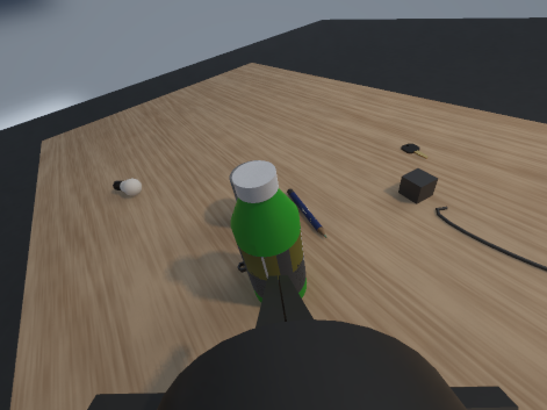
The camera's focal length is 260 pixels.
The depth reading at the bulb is 0.405 m.
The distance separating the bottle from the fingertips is 0.054 m.
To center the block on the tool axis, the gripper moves 0.173 m to the right and 0.011 m up.
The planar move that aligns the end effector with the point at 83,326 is 0.186 m to the left and 0.123 m down.
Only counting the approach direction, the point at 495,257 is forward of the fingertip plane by 0.107 m.
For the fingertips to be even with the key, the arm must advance 0.266 m.
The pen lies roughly 0.199 m from the fingertips.
